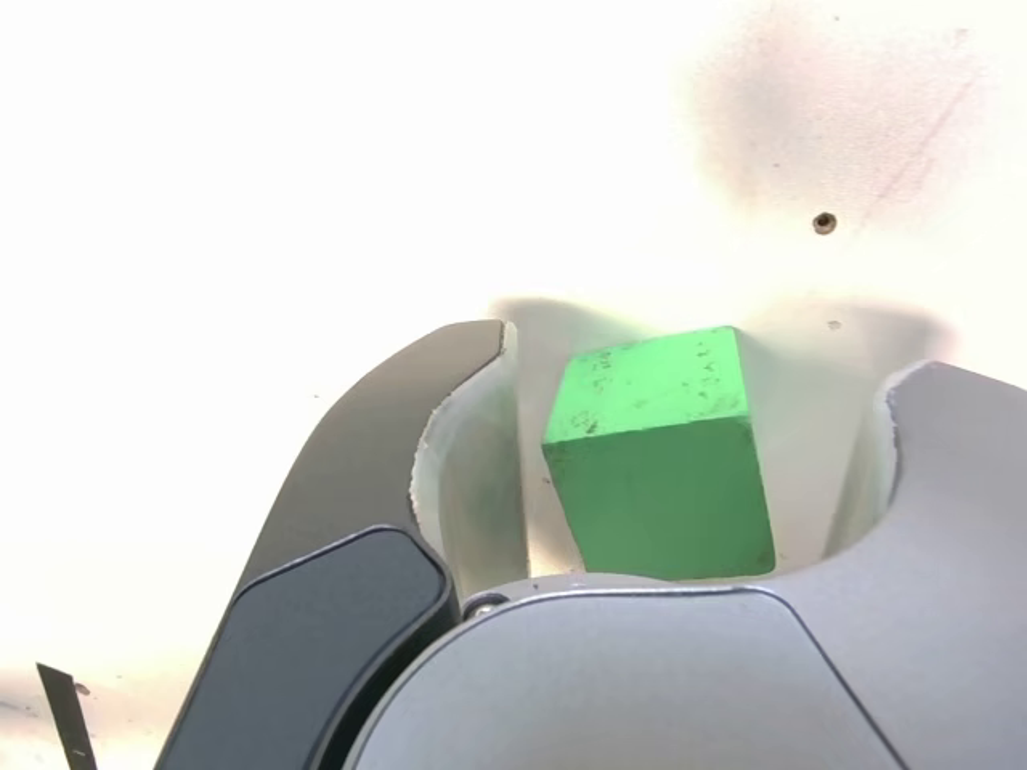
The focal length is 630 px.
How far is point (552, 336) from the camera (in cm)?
15.7
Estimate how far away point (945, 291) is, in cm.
13.0
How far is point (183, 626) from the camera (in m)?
0.266
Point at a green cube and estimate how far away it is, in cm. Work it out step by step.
Pixel: (663, 457)
Edges: (553, 482), (754, 447)
Apparent size = sqrt((754 - 553)^2 + (482 - 447)^2) = 204 px
True size ≈ 3.8 cm
Distance = focal length * true size / apparent size = 630 * 3.8 / 204 = 11.7 cm
